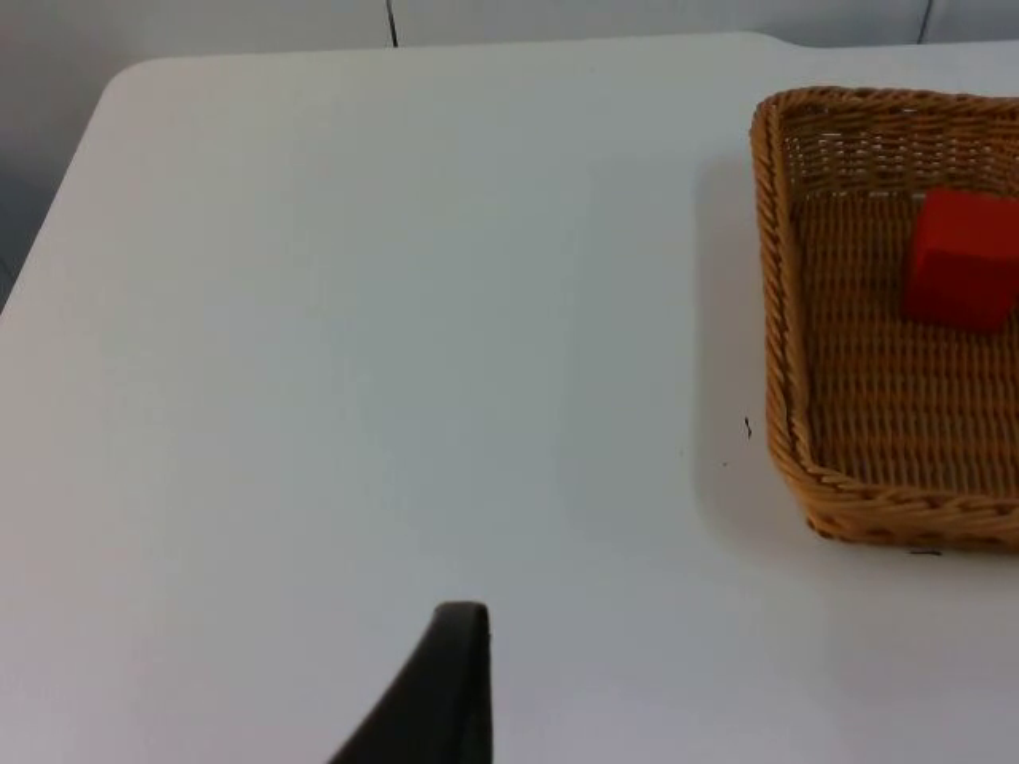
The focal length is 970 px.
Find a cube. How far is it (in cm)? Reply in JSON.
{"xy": [964, 258], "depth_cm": 47.1}
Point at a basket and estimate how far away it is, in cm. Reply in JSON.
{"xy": [773, 288], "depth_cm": 46.3}
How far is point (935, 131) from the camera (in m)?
0.560
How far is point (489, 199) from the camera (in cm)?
61.7
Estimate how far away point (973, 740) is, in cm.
38.9
